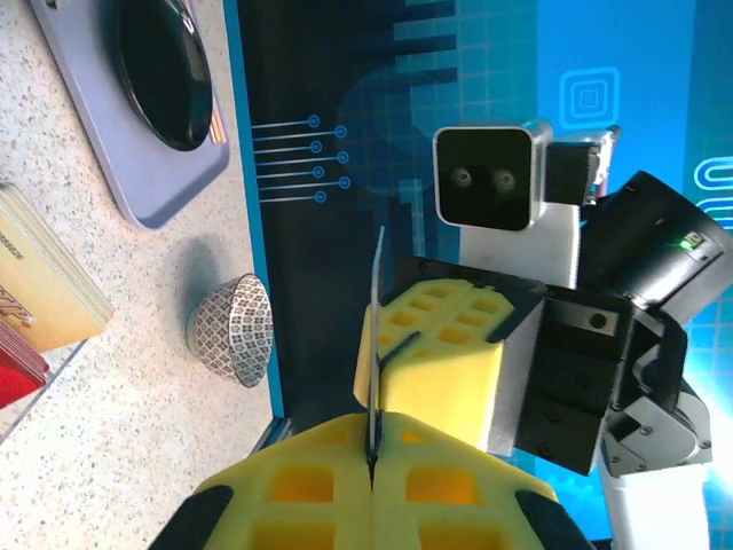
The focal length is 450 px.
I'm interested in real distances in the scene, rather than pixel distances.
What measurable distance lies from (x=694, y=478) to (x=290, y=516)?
0.314 meters

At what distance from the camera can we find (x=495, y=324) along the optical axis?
0.468 ft

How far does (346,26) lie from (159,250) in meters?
0.425

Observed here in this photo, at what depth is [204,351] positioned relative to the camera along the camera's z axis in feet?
1.412

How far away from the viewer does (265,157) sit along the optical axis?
682 mm

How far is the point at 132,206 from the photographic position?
371 millimetres

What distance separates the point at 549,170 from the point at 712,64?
595 mm

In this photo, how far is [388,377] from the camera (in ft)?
0.411

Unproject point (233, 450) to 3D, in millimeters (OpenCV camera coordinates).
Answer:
(-164, 217, 546)

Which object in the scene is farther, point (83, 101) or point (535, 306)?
point (83, 101)

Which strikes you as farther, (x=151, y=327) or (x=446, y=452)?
(x=151, y=327)

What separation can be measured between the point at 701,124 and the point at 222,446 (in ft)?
2.405

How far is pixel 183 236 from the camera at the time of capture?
1.504 ft

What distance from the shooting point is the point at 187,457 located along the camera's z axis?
0.446 m

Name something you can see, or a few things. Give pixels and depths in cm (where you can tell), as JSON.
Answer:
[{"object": "black dish", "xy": [160, 69], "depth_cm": 40.1}, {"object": "card", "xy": [376, 332]}]

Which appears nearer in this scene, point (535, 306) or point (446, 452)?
point (446, 452)

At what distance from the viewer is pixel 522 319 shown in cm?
14.6

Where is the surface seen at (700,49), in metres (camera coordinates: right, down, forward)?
(0.428, -0.288, 0.566)
